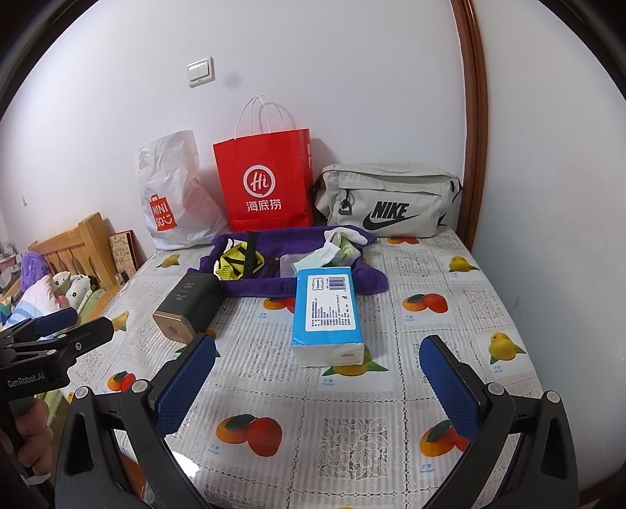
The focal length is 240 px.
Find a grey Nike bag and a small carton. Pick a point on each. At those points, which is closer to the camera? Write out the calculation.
Grey Nike bag: pixel (387, 200), depth ≈ 54.8 cm
Small carton: pixel (327, 336), depth ≈ 28.8 cm
Comparison: 28.8 < 54.8
Closer to the camera: small carton
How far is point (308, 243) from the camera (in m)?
0.587
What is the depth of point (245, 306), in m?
0.426
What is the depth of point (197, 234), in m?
0.599
